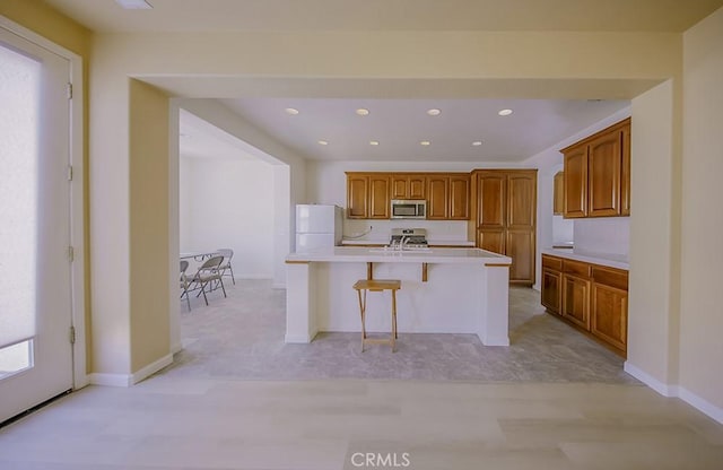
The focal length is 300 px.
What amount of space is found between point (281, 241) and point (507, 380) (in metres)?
4.30

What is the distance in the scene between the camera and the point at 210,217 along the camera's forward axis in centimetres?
662

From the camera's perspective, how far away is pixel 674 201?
6.90 ft

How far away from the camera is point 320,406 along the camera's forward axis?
2006 millimetres

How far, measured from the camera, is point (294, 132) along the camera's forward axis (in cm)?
434

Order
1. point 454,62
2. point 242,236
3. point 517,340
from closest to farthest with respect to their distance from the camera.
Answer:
point 454,62
point 517,340
point 242,236

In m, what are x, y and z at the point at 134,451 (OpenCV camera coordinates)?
(-1.20, 1.14, 1.61)

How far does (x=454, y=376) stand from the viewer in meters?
2.39

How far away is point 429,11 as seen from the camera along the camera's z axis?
1.91 meters

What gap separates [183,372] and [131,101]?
2.10m

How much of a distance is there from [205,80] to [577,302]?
4100 mm

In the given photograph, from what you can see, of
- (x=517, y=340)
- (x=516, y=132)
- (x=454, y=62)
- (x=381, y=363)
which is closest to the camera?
(x=454, y=62)

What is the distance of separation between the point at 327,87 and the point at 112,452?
257cm

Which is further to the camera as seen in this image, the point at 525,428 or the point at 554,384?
the point at 554,384

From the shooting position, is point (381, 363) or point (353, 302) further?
point (353, 302)

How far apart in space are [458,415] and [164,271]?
2.48 meters

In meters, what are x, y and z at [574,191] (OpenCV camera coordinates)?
(2.51, -0.51, 3.59)

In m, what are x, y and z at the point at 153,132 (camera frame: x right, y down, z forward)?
(-1.63, -0.80, 2.38)

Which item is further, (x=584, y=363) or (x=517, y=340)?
(x=517, y=340)

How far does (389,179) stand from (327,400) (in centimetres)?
448

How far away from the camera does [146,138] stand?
233 centimetres

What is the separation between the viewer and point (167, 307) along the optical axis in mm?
2574

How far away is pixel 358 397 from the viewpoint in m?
2.11
